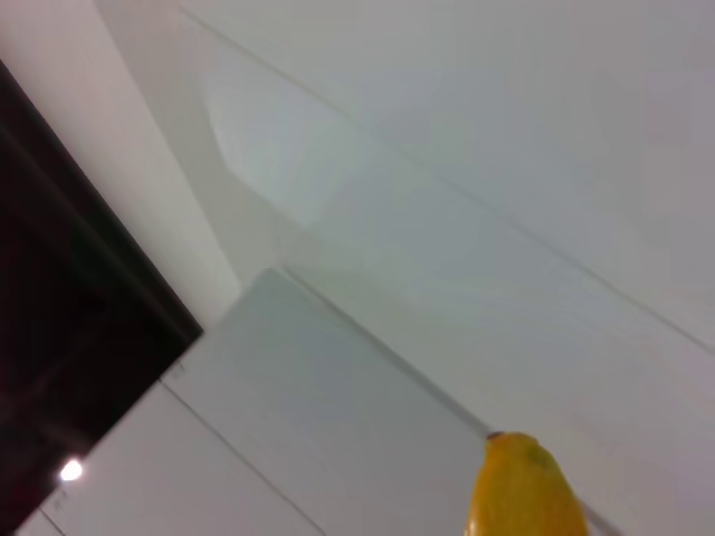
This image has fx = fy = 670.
How far are point (655, 252) and point (375, 392) from each other? In inches, please. I get 30 inches.
How far are point (416, 417) and point (351, 181) from each other? In inches, please. I get 22 inches.
How far are point (611, 365) and point (94, 214) from each other? In inches, please. I get 60 inches.
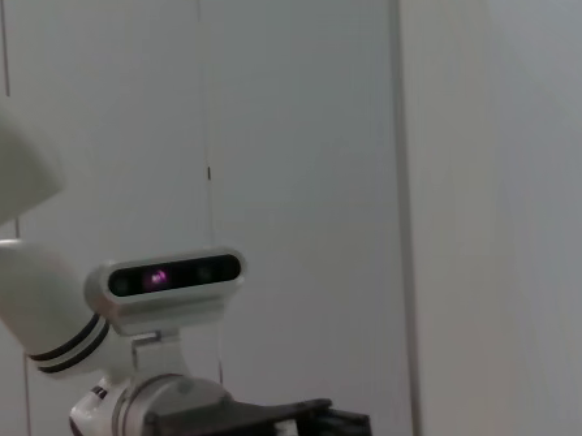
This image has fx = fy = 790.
How far are point (491, 180) and point (426, 98) from each other? In inches, please. I get 11 inches.
How far are point (184, 30) and point (436, 371) from each other? In inches, please. I get 30 inches.
How far are point (388, 414) and point (224, 95) from each other? In inches, please. I get 27 inches.
